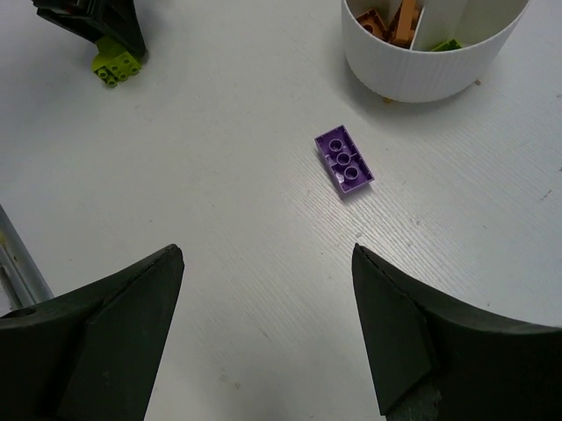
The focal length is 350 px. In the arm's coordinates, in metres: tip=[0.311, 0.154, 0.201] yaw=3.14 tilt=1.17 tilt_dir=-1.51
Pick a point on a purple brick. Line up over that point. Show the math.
Purple brick: at (343, 160)
Going straight down, the gripper lands at: (305, 286)
Offset right in the picture: about 0.041 m
Offset up in the picture: about 0.120 m
Picture right, in the arm's axes = (cos(yaw), sin(yaw)) = (cos(3.14), sin(3.14)) = (-1.000, 0.002)
Picture up, in the arm's axes = (-sin(yaw), cos(yaw)) = (-0.002, -1.000)
Move = offset right * picture right + offset up * picture up = 0.041 * (-1.000, 0.002) + 0.120 * (-0.002, -1.000) = (-0.041, -0.120) m
Goal = tip + move = (0.311, 0.154) + (-0.041, -0.120) = (0.270, 0.034) m
Distance to move = sqrt((-0.041)^2 + (-0.120)^2) = 0.127 m
Lined up before moving (within 0.02 m)? 0.127 >= 0.02, so no
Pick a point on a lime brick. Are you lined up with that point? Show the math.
Lime brick: at (115, 65)
Going straight down, the gripper lands at: (305, 286)
Offset right in the picture: about -0.218 m
Offset up in the picture: about 0.256 m
Picture right, in the arm's axes = (cos(yaw), sin(yaw)) = (cos(3.14), sin(3.14)) = (-1.000, 0.002)
Picture up, in the arm's axes = (-sin(yaw), cos(yaw)) = (-0.002, -1.000)
Move = offset right * picture right + offset up * picture up = -0.218 * (-1.000, 0.002) + 0.256 * (-0.002, -1.000) = (0.217, -0.256) m
Goal = tip + move = (0.311, 0.154) + (0.217, -0.256) = (0.528, -0.102) m
Distance to move = sqrt(0.217^2 + (-0.256)^2) = 0.336 m
Lined up (within 0.02 m)? 0.336 >= 0.02, so no
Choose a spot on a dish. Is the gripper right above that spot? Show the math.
Dish: at (421, 70)
Going straight down, the gripper lands at: (305, 286)
Offset right in the picture: about 0.106 m
Offset up in the picture: about 0.166 m
Picture right, in the arm's axes = (cos(yaw), sin(yaw)) = (cos(3.14), sin(3.14)) = (-1.000, 0.002)
Picture up, in the arm's axes = (-sin(yaw), cos(yaw)) = (-0.002, -1.000)
Move = offset right * picture right + offset up * picture up = 0.106 * (-1.000, 0.002) + 0.166 * (-0.002, -1.000) = (-0.106, -0.166) m
Goal = tip + move = (0.311, 0.154) + (-0.106, -0.166) = (0.205, -0.012) m
Distance to move = sqrt((-0.106)^2 + (-0.166)^2) = 0.197 m
Lined up (within 0.02 m)? 0.197 >= 0.02, so no
